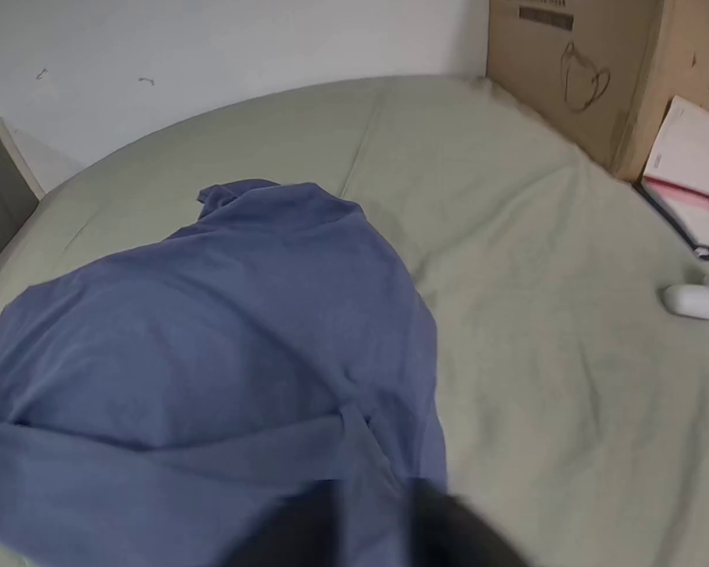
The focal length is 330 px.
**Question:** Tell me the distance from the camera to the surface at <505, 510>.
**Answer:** 14.0 cm

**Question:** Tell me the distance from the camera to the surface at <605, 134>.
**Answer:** 38.2 cm

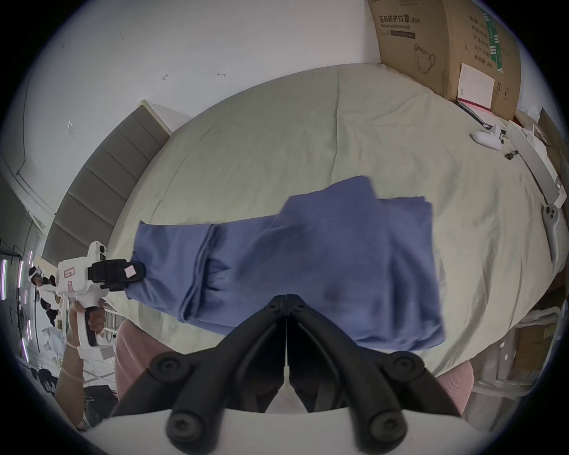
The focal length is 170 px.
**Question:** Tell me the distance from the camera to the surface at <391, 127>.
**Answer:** 24.4 cm

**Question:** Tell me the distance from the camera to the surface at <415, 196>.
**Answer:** 17.3 cm

